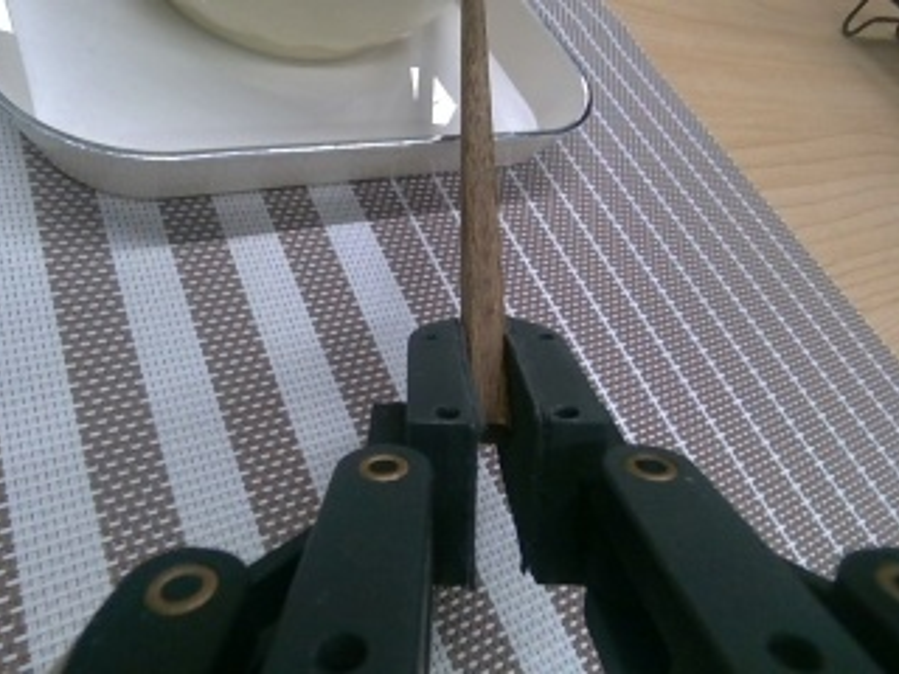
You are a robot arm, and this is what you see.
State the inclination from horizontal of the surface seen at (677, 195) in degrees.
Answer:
about 0 degrees
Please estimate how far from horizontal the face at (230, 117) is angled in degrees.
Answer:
about 2 degrees
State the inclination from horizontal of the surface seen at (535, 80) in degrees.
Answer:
about 71 degrees
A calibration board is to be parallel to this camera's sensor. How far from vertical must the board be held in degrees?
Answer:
about 51 degrees
